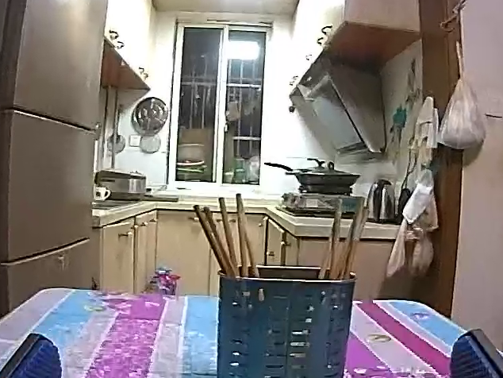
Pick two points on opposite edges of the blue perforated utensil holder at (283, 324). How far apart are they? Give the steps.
True span ≈ 14.1 cm
Edges: (217, 331), (347, 336)
Apparent span = √((347 − 217)² + (336 − 331)²) = 130 px
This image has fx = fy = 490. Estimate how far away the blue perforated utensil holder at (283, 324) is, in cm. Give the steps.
Depth = focal length × true span / apparent span = 490 × 14.1 / 130 = 53.1 cm
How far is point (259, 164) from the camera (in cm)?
399.9
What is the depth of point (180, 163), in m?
3.922
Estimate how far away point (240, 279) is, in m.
0.495
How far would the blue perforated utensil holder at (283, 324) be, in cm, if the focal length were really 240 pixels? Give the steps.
Depth = focal length × true span / apparent span = 240 × 14.1 / 130 = 26.0 cm
